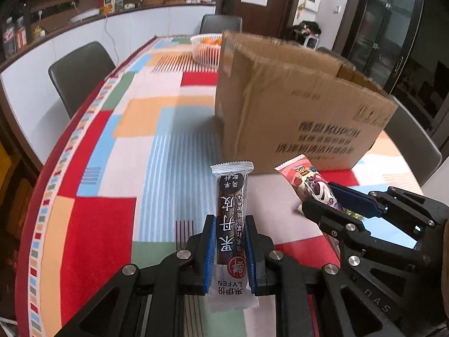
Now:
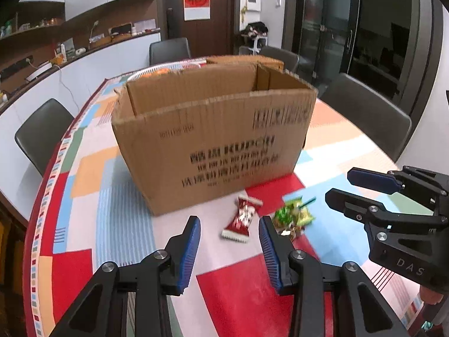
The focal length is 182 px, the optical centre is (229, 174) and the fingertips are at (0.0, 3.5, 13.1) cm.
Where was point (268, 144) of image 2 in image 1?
[353, 136]
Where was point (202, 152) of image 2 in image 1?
[311, 123]
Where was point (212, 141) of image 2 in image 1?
[323, 116]
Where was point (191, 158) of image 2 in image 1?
[301, 125]
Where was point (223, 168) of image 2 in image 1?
[315, 144]
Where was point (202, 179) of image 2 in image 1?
[295, 149]
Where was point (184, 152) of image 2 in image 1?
[300, 117]
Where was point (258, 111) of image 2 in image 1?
[362, 106]
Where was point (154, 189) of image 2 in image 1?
[250, 143]
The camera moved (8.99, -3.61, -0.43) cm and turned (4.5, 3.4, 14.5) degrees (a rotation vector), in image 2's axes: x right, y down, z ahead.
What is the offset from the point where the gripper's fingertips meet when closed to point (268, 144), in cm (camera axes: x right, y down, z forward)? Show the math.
Match in image 1: (353, 136)
Lens distortion: too large to triangulate
Estimated depth ≈ 21.7 cm
Right of the camera ≈ 4.8 cm
Down from the camera ≈ -3.7 cm
Offset = (right, down, depth) - fingertips = (4.8, -3.7, 21.7) - (0.0, 3.5, 13.1) = (4.8, -7.2, 8.6) cm
Would closing now pinch that exact spot? no
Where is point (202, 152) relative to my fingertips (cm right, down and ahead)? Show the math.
Match in image 1: (311, 123)
Lens distortion: too large to triangulate
Estimated depth ≈ 18.6 cm
Right of the camera = (x - centre x) * depth / focal length = (202 - 229) * 18.6 / 182 = -2.8 cm
Down from the camera = (y - centre y) * depth / focal length = (152 - 174) * 18.6 / 182 = -2.2 cm
Offset = (right, down, depth) - fingertips = (-2.8, -2.2, 18.6) - (0.0, 3.5, 13.1) = (-2.8, -5.7, 5.5) cm
Would closing now pinch that exact spot? no
